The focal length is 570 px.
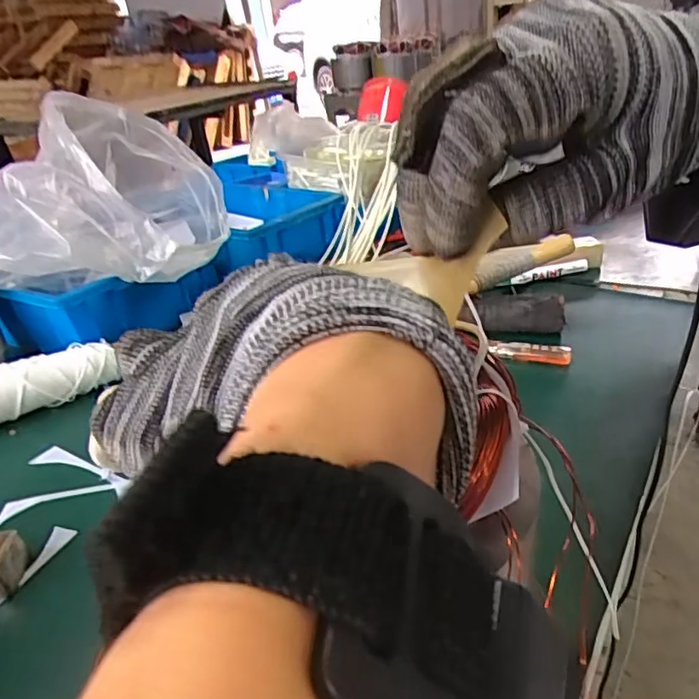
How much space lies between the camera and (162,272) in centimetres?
59.1

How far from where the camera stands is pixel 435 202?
0.18 meters

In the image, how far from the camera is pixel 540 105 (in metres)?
0.17

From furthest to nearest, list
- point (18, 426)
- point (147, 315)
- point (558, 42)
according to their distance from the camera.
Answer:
point (147, 315), point (18, 426), point (558, 42)

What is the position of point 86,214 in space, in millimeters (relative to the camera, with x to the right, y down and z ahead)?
(-223, -112, 568)

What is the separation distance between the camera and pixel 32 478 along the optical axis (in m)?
0.50

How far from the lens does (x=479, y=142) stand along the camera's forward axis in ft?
0.56

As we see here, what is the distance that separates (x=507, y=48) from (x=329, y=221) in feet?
2.02

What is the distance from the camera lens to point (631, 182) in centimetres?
19.1

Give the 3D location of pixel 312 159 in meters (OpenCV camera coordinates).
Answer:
(-0.042, -0.258, 0.869)

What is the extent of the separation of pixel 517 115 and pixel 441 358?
9.0cm

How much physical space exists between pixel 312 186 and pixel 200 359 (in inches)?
29.89

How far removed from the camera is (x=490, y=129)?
0.17m

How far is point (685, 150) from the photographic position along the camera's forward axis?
0.19 meters

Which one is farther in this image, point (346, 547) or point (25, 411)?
point (25, 411)

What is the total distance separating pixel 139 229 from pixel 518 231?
0.45m

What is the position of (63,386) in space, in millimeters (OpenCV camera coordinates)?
(-259, 41, 580)

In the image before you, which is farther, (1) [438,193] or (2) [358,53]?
(2) [358,53]

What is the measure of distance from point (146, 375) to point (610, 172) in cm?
16.1

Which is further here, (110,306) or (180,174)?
(180,174)

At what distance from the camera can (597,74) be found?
0.549ft

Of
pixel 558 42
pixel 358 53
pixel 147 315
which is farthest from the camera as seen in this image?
pixel 358 53

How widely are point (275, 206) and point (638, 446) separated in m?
0.64
